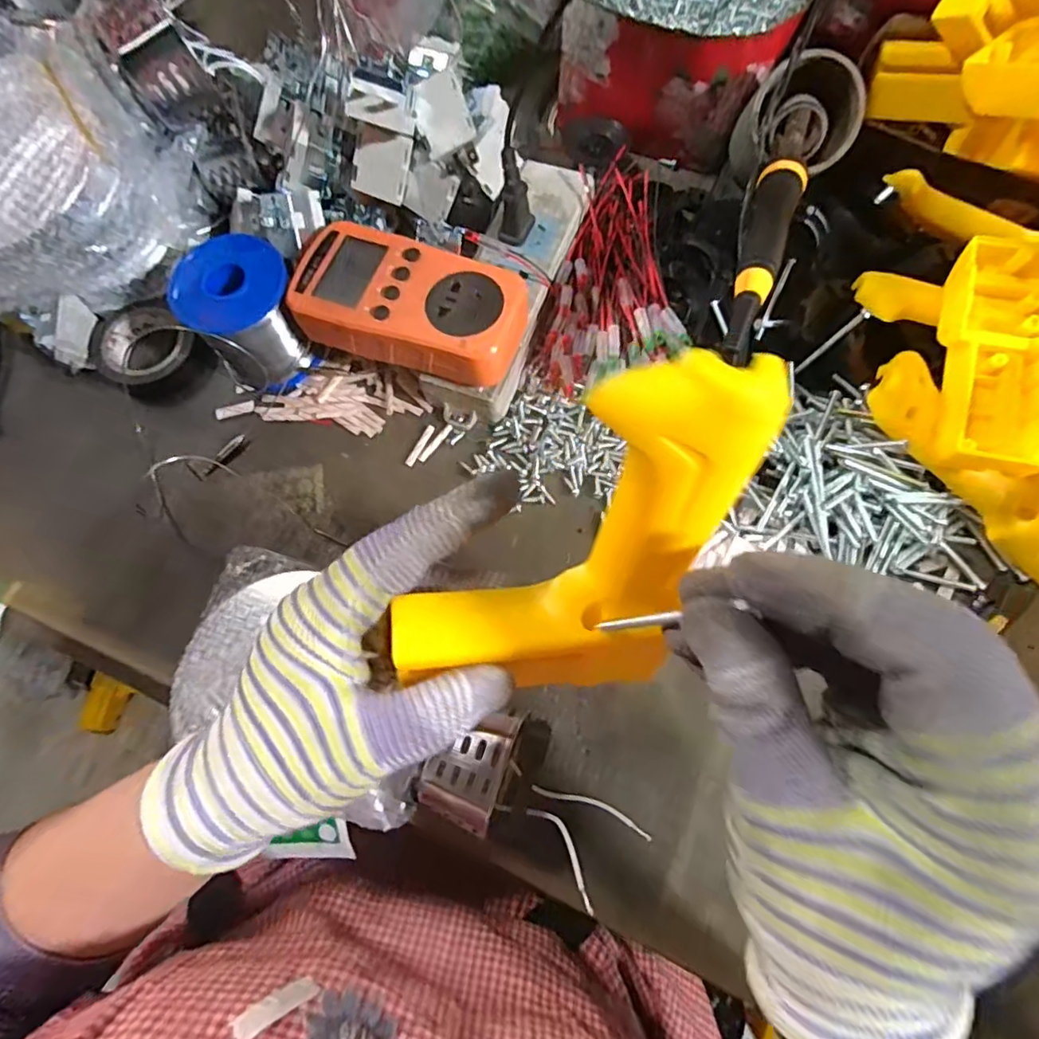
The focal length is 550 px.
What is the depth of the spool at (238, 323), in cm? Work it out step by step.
Edges: (188, 252), (307, 368)
Real span ≈ 10.2 cm
Span in pixels = √((307 − 188)² + (368 − 252)²) = 166 px
Depth = focal length × real span ÷ span in pixels = 550 × 10.2 ÷ 166 = 33.8 cm
